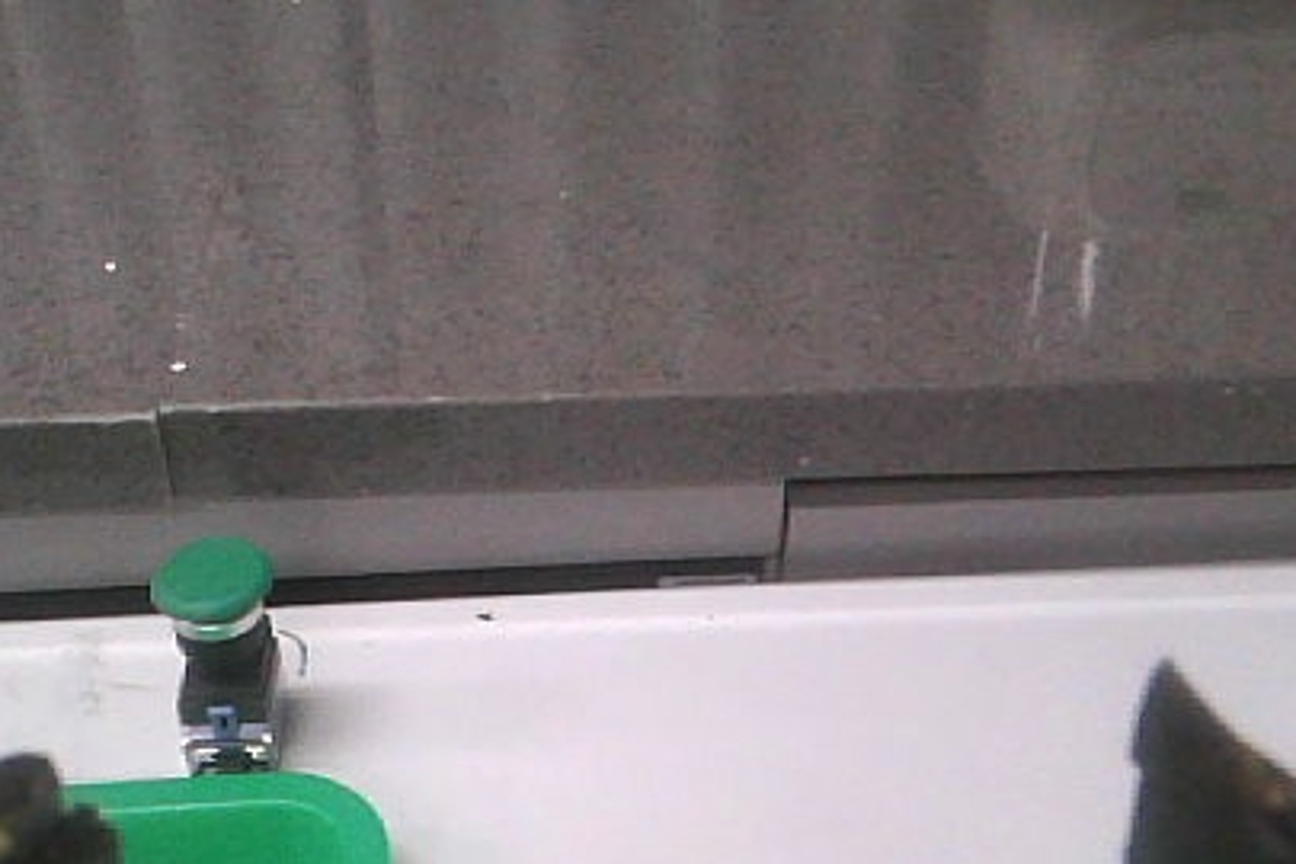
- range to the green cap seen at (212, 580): 0.506m
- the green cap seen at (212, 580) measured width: 0.038m
